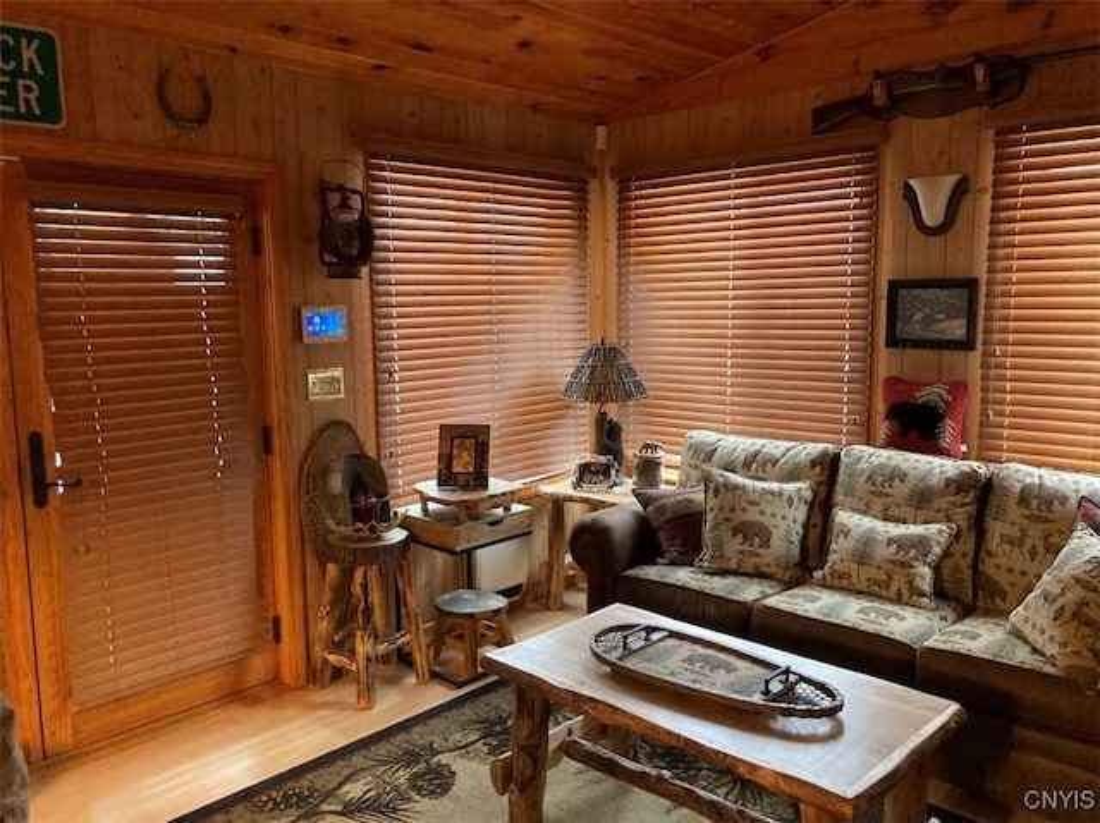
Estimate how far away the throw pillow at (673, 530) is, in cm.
353.3
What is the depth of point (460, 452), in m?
3.764
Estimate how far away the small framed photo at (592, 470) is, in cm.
413.7
